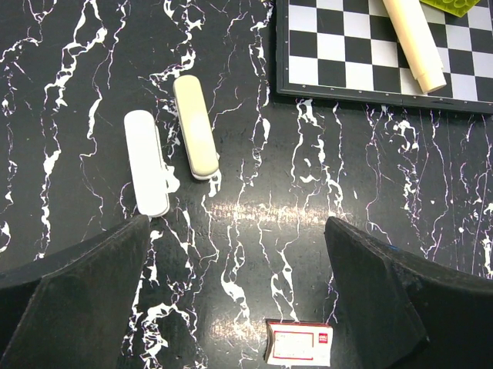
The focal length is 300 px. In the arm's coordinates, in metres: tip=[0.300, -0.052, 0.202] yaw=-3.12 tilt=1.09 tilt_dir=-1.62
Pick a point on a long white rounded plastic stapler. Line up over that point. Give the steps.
Long white rounded plastic stapler: pixel (148, 168)
Where the gripper would land: (213, 239)
Error right in the picture ≈ -0.068 m
Error up in the picture ≈ 0.064 m
Picture right, in the arm's axes = (cos(yaw), sin(yaw)) = (cos(-3.12), sin(-3.12)) = (-1.000, -0.022)
Picture up, in the arm's axes = (-sin(yaw), cos(yaw)) = (0.022, -1.000)
Move = error right × picture right + error up × picture up = -0.068 × (-1.000, -0.022) + 0.064 × (0.022, -1.000) = (0.069, -0.063) m
New position = tip + move = (0.300, -0.052) + (0.069, -0.063) = (0.369, -0.115) m
Distance to move = √(0.069² + (-0.063)²) = 0.093 m
Already lined up (within 0.02 m)? 0.093 ≥ 0.02, so no
